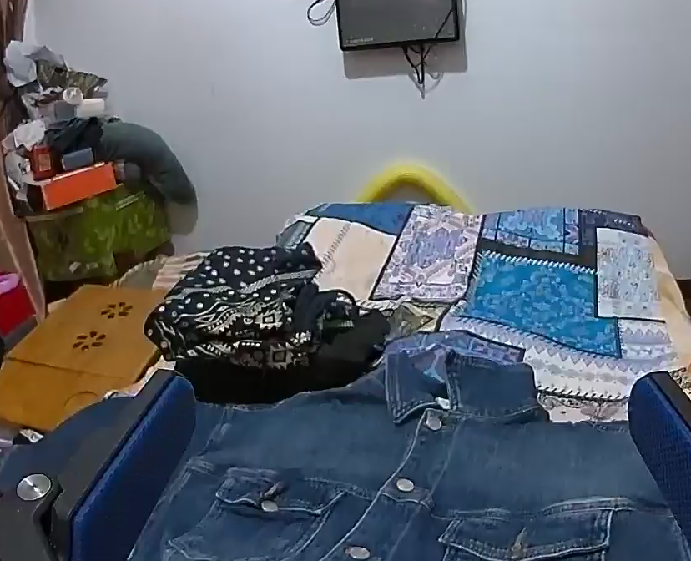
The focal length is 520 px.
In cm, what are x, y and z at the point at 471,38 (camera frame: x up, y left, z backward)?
(78.1, -39.8, -150.1)

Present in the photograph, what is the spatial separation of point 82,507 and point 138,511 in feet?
0.062

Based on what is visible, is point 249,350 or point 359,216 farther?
point 359,216

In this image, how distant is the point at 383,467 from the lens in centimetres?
48.7

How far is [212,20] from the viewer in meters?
1.697

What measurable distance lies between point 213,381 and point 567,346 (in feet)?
1.587

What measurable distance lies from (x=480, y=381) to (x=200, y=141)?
1663 millimetres

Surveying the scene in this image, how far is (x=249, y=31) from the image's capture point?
1684 mm

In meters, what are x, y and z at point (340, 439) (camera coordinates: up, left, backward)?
(-0.170, 0.008, -0.535)

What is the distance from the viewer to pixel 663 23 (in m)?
1.286

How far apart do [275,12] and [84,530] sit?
72.97 inches

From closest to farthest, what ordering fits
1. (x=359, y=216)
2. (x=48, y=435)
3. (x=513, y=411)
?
1. (x=513, y=411)
2. (x=48, y=435)
3. (x=359, y=216)

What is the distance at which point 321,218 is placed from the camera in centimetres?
105.1

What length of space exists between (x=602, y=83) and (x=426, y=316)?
1215mm

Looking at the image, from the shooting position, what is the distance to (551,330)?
28.54 inches

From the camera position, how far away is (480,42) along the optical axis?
1499 mm

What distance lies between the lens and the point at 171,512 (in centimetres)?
45.6

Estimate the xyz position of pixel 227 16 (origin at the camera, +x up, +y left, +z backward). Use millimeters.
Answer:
(950, 458, -1678)

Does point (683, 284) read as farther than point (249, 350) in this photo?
Yes

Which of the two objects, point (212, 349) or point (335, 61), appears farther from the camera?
point (335, 61)

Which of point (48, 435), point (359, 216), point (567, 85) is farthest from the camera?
point (567, 85)

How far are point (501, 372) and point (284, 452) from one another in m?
0.259

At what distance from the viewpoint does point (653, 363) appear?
60.7 cm
